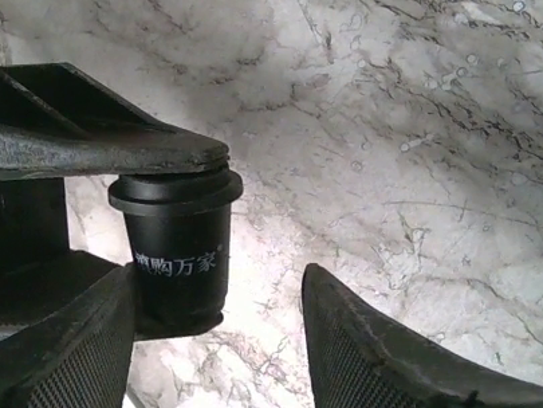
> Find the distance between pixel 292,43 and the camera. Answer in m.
Roughly 0.32 meters from the viewpoint.
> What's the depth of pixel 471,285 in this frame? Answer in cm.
It's 27 centimeters away.
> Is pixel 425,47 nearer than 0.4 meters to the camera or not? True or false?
True.
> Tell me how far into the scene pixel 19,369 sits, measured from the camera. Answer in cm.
The depth is 7 centimeters.
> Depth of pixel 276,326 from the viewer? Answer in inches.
Close to 12 inches.
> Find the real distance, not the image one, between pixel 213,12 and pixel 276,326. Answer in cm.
Close to 20 centimeters.
